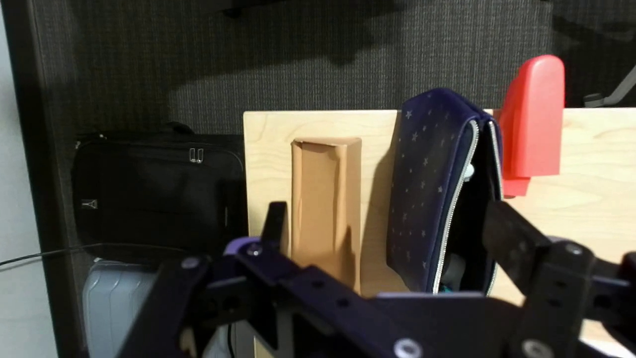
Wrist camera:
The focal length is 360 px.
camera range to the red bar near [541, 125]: 319 millimetres.
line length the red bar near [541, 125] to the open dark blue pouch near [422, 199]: 140 millimetres.
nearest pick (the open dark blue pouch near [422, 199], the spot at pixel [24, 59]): The open dark blue pouch near [422, 199].
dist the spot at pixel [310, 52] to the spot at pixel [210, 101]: 335 millimetres.
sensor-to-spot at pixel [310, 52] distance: 1067 millimetres.
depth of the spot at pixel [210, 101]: 1102 millimetres.
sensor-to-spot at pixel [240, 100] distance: 1099 millimetres.
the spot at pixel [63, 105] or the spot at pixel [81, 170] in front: The spot at pixel [81, 170].
